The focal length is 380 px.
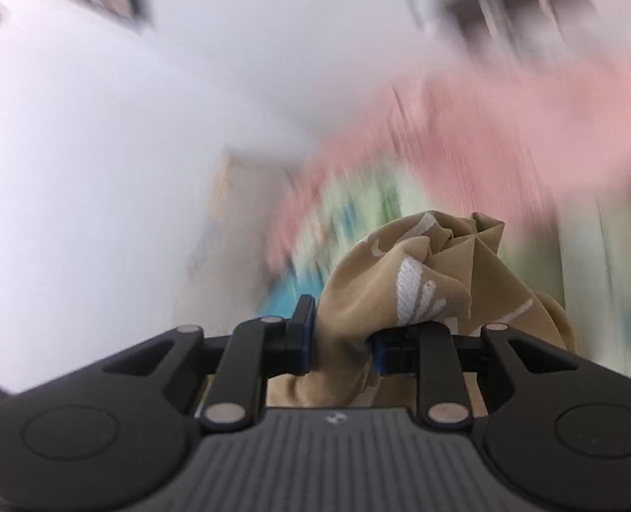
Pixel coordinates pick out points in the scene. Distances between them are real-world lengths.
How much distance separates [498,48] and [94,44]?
1261 millimetres

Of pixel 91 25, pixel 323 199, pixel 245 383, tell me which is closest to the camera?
pixel 245 383

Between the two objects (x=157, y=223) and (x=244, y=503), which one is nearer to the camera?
(x=244, y=503)

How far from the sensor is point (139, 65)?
1090mm

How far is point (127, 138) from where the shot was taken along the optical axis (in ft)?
3.702

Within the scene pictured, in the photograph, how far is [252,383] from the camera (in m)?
0.071

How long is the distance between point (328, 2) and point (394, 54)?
0.180 meters

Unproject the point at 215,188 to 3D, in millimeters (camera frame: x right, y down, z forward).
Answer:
(-339, -224, 1247)

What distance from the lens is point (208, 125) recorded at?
1.209m

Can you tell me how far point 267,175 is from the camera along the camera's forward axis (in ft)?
4.017

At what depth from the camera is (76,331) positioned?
117.4 centimetres

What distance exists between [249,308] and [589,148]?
103.2 cm

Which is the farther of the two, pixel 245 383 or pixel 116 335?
pixel 116 335

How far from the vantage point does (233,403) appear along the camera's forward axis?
0.064 m

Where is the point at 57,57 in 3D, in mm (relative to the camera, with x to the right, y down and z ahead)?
(-923, -659, 983)

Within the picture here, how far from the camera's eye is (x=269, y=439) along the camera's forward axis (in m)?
0.055

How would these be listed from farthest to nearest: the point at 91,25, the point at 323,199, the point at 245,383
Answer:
the point at 91,25, the point at 323,199, the point at 245,383

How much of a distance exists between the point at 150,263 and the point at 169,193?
24.6 cm

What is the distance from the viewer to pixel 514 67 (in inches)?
17.52

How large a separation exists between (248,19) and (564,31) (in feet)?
2.268

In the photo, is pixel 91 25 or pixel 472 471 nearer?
pixel 472 471

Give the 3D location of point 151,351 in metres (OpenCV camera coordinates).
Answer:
(-0.040, 0.024, 0.086)

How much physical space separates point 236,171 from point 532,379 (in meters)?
1.249
